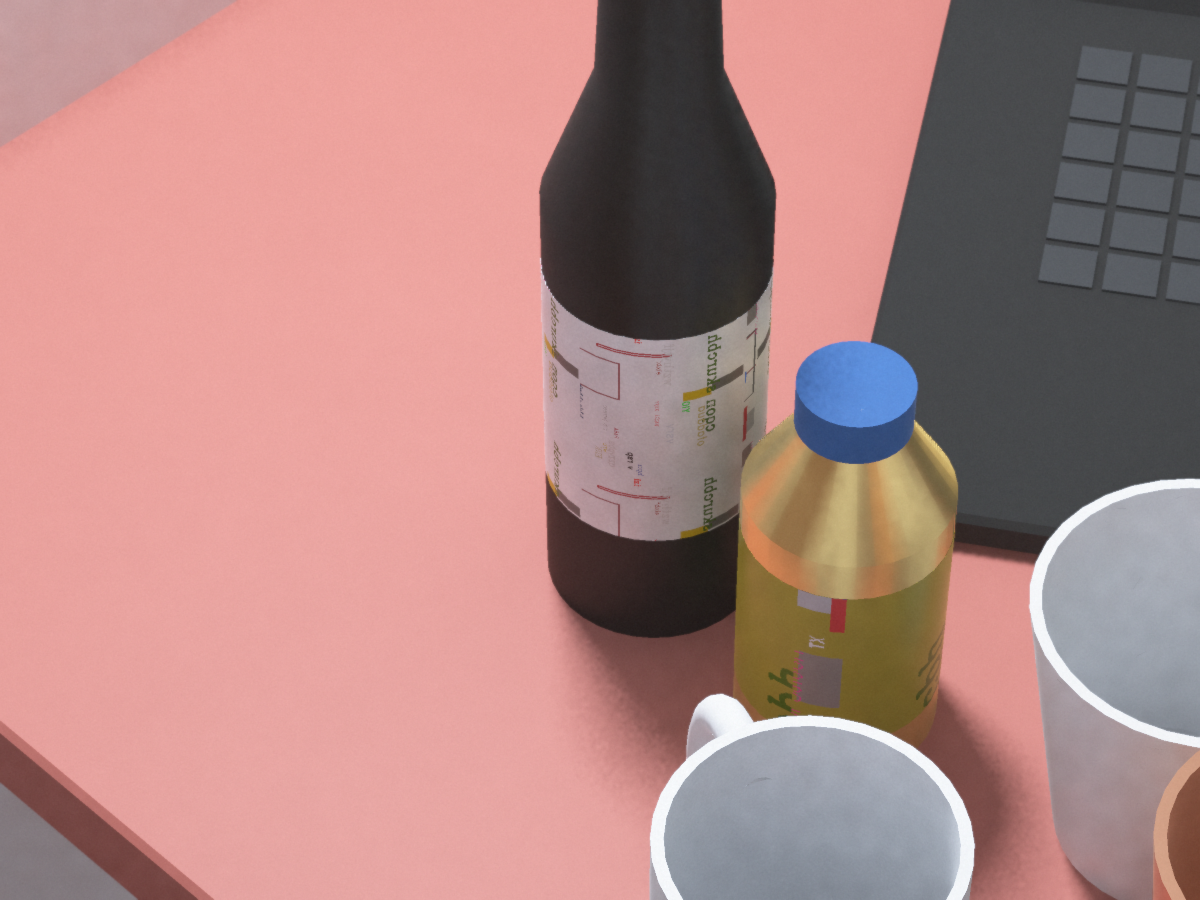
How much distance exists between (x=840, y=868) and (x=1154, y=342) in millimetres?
253

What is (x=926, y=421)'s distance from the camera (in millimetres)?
1001

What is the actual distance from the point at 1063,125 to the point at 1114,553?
0.236 metres

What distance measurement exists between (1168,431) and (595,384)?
194 mm

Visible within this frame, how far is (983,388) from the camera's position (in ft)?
3.313

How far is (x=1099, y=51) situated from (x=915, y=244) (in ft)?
0.360

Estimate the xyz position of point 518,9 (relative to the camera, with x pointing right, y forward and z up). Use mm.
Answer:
(-27, 1149, 145)

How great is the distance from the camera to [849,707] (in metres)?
0.905

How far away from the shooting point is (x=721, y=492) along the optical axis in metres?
0.926

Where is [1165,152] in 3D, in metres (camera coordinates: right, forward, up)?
(0.175, 1.079, 0.092)

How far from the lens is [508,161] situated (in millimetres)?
1097

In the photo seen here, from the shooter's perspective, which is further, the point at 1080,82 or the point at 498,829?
the point at 1080,82

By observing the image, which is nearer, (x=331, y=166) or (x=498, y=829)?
(x=498, y=829)

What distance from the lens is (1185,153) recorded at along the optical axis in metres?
1.080

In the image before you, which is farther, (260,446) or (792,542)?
(260,446)

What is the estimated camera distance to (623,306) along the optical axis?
87.1cm

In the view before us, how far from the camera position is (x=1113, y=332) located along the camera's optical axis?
102.6 centimetres
